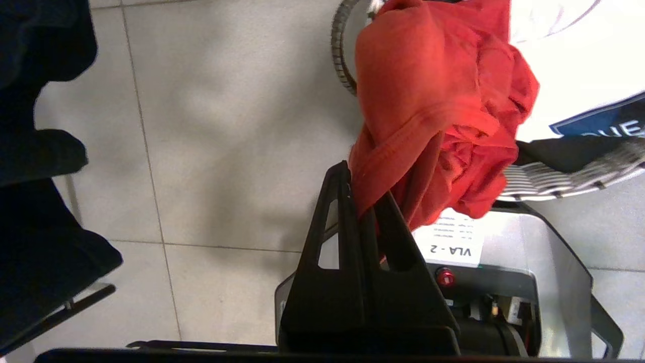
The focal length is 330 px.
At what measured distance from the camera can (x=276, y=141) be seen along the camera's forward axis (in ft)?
2.645

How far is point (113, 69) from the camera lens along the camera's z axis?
2.779 ft

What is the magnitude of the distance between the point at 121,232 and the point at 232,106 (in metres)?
0.537

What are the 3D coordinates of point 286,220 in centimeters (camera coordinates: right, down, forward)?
(-9.7, 9.1, 85.3)

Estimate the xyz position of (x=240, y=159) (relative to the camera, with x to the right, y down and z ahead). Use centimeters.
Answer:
(-21.3, -6.4, 83.8)

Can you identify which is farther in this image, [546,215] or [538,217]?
[546,215]

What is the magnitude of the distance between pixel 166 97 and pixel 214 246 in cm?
41.7

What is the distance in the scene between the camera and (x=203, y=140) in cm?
84.6

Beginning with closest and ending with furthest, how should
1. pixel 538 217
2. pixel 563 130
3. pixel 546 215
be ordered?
pixel 563 130 < pixel 538 217 < pixel 546 215

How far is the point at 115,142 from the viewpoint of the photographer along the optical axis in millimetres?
904

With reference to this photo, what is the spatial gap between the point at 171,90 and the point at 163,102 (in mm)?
40

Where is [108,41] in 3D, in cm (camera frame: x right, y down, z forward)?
(-54.7, -36.2, 82.9)

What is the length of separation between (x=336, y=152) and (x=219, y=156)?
30.5cm

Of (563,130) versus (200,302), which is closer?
(563,130)

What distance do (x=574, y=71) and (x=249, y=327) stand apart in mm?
958

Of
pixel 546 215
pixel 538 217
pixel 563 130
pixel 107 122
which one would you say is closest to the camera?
pixel 563 130

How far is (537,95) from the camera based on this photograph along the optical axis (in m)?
0.361

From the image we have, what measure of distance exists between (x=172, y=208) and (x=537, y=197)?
861mm

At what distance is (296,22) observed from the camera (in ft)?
2.385

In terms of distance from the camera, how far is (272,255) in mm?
888

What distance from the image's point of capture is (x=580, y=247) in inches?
28.93

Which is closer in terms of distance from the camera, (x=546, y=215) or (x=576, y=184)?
(x=576, y=184)

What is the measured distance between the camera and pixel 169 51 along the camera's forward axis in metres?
0.805
